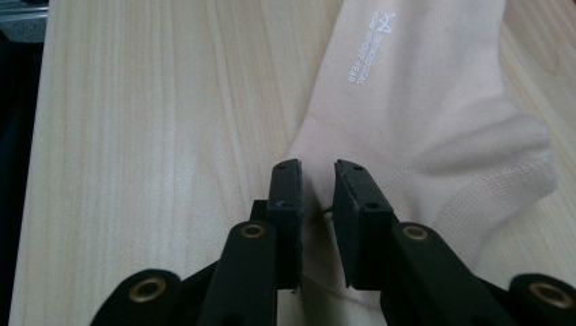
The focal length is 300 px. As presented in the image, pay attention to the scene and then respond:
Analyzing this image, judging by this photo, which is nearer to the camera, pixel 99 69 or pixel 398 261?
pixel 398 261

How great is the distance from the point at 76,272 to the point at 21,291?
0.72 inches

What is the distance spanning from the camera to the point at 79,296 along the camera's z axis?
102mm

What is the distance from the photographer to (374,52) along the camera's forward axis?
0.12m

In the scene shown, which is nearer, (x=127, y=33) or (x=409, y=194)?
(x=409, y=194)

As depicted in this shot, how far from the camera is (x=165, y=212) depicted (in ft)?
0.37

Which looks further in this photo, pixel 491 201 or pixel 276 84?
pixel 276 84

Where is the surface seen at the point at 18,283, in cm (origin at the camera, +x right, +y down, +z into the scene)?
(-9.5, 4.2, 10.3)

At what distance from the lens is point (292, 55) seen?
0.463ft

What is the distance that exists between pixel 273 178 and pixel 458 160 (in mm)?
60

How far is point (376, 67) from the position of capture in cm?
12.2

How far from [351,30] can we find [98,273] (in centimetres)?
14.7

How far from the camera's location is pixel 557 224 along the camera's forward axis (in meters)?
0.11

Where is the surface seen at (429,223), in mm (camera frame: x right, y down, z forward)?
(45, 19, 92)

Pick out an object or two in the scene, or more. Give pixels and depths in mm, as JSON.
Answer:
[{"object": "sock", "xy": [423, 102], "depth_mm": 112}]

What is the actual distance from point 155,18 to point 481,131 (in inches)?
6.07

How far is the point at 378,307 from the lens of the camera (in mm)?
90

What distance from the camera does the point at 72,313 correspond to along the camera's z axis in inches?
3.94
